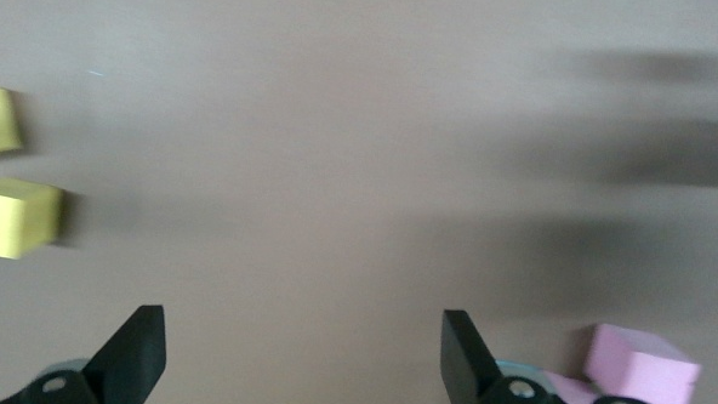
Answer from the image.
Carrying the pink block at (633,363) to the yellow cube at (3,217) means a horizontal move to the left in the frame.
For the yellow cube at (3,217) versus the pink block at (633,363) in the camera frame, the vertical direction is up.
